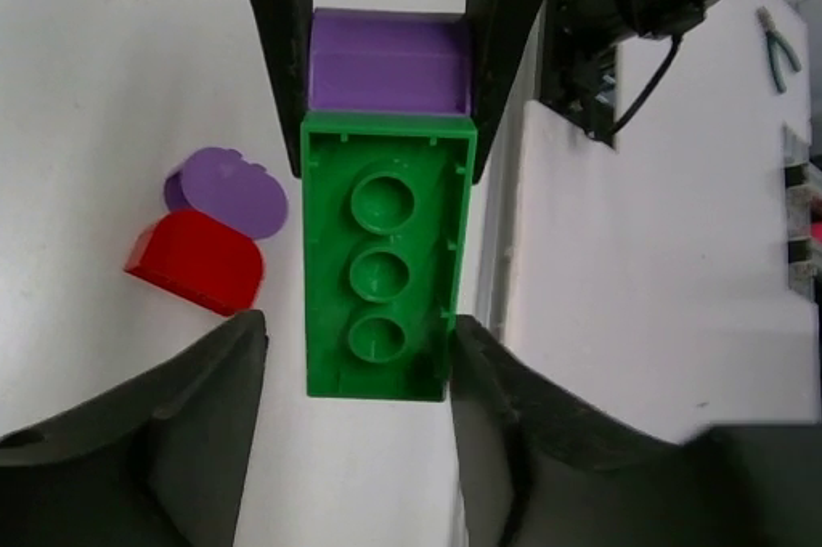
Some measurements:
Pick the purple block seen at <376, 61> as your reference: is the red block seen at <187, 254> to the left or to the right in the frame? left
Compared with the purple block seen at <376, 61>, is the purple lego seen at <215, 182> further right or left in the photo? left
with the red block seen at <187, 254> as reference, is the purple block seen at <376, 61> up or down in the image up
